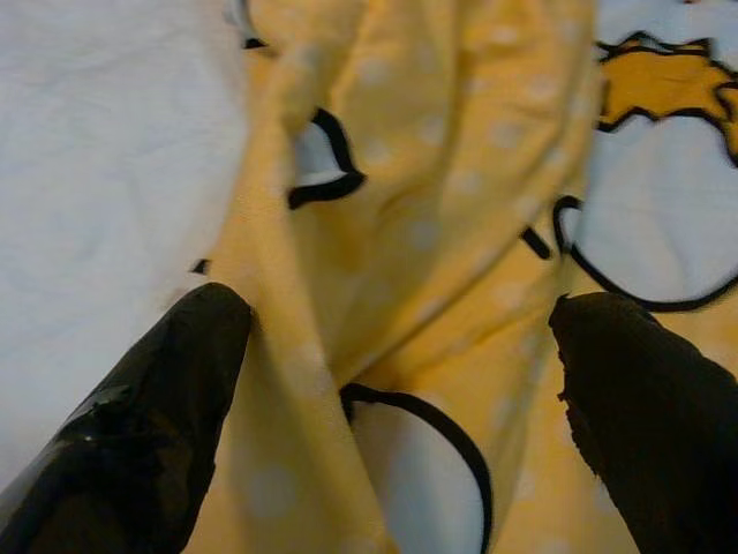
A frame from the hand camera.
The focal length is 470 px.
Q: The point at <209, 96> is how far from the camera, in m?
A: 0.295
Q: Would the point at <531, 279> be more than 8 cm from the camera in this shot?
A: yes
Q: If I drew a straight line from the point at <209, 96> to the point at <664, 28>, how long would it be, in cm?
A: 29.5
